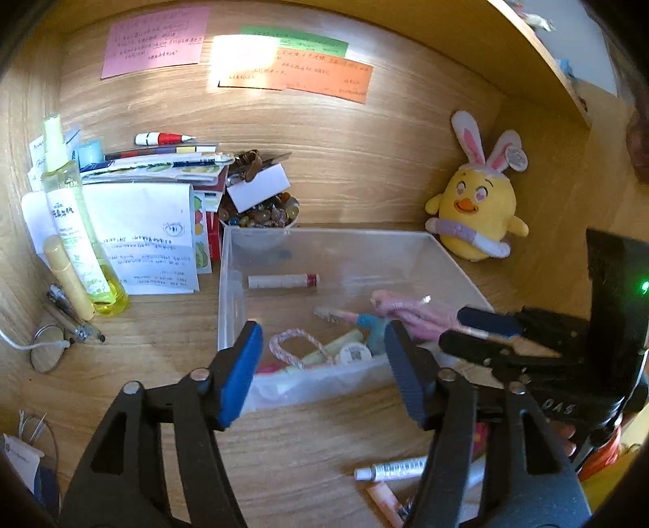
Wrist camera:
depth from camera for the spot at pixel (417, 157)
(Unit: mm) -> 398 mm.
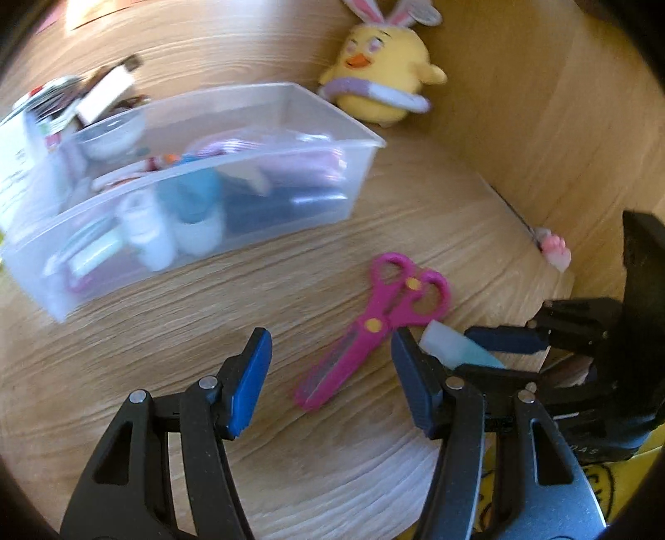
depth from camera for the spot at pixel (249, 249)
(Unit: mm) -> 170 mm.
